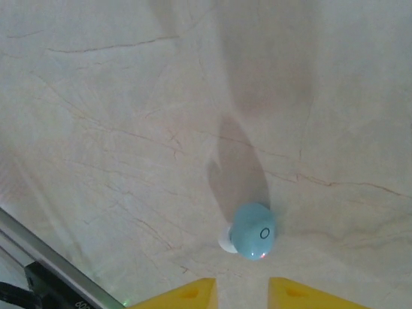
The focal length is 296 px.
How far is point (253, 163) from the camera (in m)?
0.109
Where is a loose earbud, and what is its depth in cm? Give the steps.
Location: (253, 232)
Opposite edges: (240, 255), (262, 204)
Span in the image = sqrt((262 - 240)^2 + (255 - 204)^2) = 56 px
Actual span ≈ 2.0 cm
Distance from the camera = focal length * actual span / span in the image = 296 * 2.0 / 56 = 10.6 cm
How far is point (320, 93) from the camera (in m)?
0.088
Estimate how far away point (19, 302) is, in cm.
25.5
